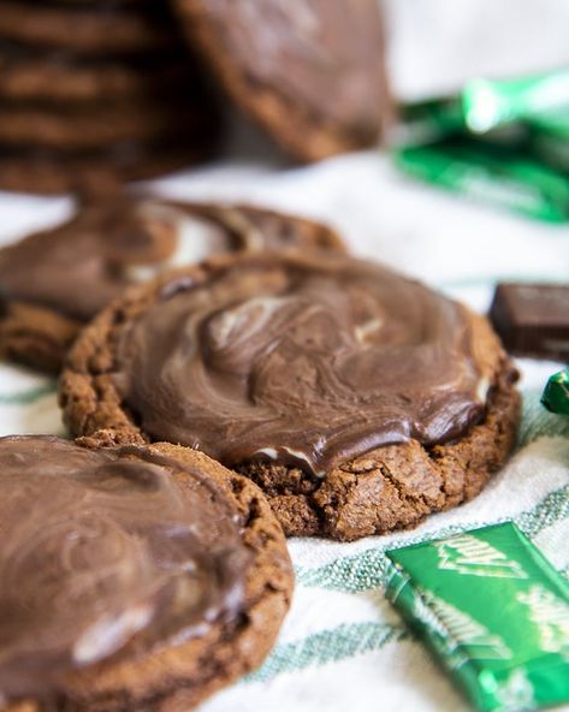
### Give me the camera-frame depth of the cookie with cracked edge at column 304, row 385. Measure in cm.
25.4

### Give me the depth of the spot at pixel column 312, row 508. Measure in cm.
24.3

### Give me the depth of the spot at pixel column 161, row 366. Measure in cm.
26.0

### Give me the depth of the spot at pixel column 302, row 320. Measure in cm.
26.8

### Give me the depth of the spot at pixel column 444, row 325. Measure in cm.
26.7

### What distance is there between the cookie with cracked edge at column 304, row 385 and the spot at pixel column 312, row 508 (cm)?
2.2

